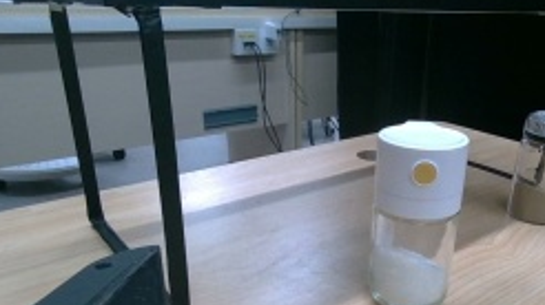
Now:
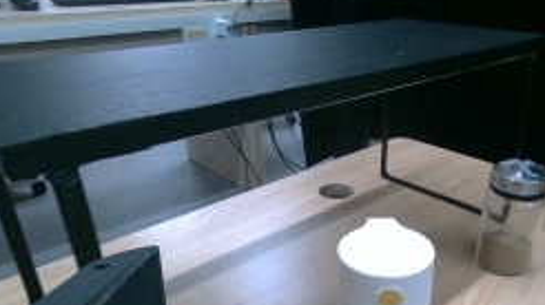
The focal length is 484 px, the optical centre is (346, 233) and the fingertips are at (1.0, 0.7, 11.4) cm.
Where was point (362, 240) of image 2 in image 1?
[401, 129]
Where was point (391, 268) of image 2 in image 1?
[422, 142]
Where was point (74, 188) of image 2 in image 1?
[155, 29]
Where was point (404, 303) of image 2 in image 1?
[438, 180]
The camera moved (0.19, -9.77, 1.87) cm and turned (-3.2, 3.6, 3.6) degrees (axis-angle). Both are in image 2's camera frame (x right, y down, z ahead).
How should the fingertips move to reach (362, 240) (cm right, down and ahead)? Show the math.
Match in image 1: (401, 129)
Lens distortion: small
Without the rotation = (401, 129) rotated by (3.2, -3.6, -3.6) degrees = (363, 99)
Shift in y = 99 − 240 = -141 px
Pixels from centre = 99 − 233 = -134 px
Depth = (focal length × move down − pixels from centre × move ahead) ÷ shift = (484 × (-9.77) − (-134) × 1.87) ÷ (-141) = (-4728.68 − (-250.58)) ÷ (-141) = -4478.1 ÷ (-141) = 31.8 cm
Right of the camera = (x − centre x) × depth ÷ focal length = (362 − 346) × 31.8 ÷ 484 = 1.1 cm
Down from the camera = (y − centre y) × depth ÷ focal length = (240 − 233) × 31.8 ÷ 484 = 0.5 cm
Offset = (right, down, depth) − fingertips = (1.1, 0.5, 31.8) − (1.0, 0.7, 11.4) = (0.1, -0.2, 20.4) cm
Between the fingers? no
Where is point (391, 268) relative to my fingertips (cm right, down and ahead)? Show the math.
Match in image 1: (422, 142)
Lens distortion: small
Without the rotation = (422, 142) rotated by (3.2, -3.6, -3.6) degrees = (385, 111)
Shift in y = 111 − 268 = -157 px
Pixels from centre = 111 − 233 = -122 px
Depth = (focal length × move down − pixels from centre × move ahead) ÷ shift = (484 × (-9.77) − (-122) × 1.87) ÷ (-157) = (-4728.68 − (-228.14)) ÷ (-157) = -4500.54 ÷ (-157) = 28.7 cm
Right of the camera = (x − centre x) × depth ÷ focal length = (391 − 346) × 28.7 ÷ 484 = 2.7 cm
Down from the camera = (y − centre y) × depth ÷ focal length = (268 − 233) × 28.7 ÷ 484 = 2.1 cm
Offset = (right, down, depth) − fingertips = (2.7, 2.1, 28.7) − (1.0, 0.7, 11.4) = (1.7, 1.4, 17.3) cm
Between the fingers? no
